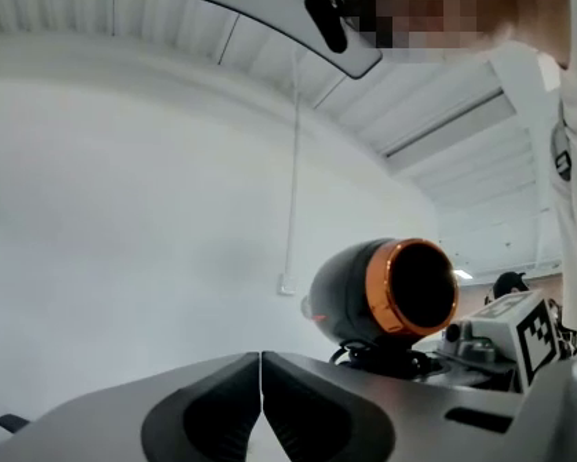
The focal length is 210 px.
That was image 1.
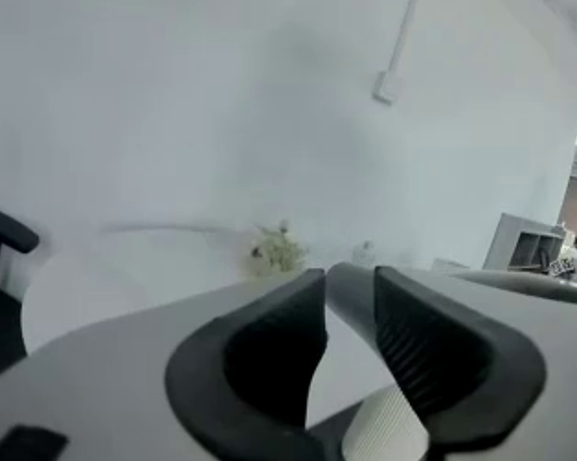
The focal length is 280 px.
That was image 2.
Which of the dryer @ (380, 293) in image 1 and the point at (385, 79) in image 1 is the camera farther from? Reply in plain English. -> Between the dryer @ (380, 293) in image 1 and the point at (385, 79) in image 1, the greater distance from the camera belongs to the point at (385, 79) in image 1.
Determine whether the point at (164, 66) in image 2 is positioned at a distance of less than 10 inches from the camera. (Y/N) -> N.
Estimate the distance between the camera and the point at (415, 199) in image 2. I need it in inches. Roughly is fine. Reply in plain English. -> The distance from the camera to the point at (415, 199) in image 2 is 37 inches.
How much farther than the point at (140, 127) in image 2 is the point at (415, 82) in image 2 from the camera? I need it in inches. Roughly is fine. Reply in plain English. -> Measured from the camera, the point at (415, 82) in image 2 sits behind the point at (140, 127) in image 2 by 5 inches.
